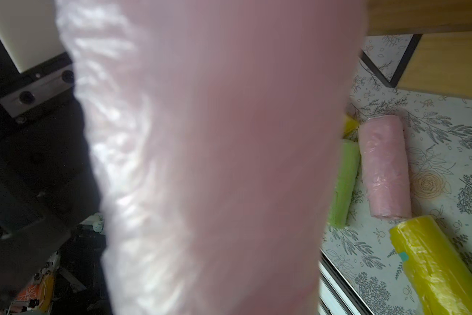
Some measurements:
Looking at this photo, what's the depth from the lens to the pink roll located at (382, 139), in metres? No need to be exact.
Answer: about 0.37 metres
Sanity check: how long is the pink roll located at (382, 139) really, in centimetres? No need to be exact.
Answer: about 14 centimetres
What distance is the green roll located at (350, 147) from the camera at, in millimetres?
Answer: about 407 millimetres
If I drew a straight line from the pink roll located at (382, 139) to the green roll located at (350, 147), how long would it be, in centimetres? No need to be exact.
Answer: about 5 centimetres
